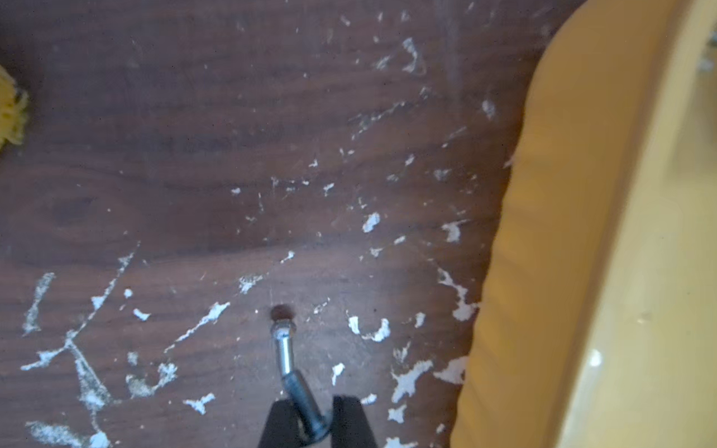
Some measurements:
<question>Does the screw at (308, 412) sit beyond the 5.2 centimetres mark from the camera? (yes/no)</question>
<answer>yes</answer>
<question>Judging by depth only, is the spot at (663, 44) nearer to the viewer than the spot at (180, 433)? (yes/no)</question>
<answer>yes</answer>
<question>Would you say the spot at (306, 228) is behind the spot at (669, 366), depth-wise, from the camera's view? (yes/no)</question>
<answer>no</answer>
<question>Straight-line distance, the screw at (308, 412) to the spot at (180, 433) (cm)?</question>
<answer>8.9 centimetres</answer>
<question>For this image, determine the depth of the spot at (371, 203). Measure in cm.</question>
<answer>14.1 centimetres</answer>
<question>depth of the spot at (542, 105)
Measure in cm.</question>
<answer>12.3 centimetres</answer>
